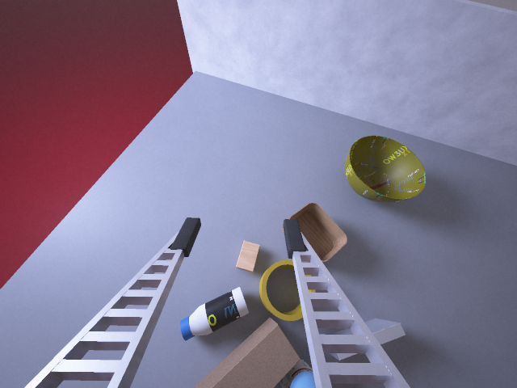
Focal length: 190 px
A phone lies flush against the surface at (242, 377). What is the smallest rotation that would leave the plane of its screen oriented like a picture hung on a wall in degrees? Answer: 90°.
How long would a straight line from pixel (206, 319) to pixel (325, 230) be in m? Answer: 0.277 metres.
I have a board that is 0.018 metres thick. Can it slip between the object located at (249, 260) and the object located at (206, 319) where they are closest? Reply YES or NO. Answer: YES.
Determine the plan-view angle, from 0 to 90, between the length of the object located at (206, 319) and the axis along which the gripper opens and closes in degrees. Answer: 25°.
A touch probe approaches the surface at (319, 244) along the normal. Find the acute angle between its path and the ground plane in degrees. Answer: 90°.
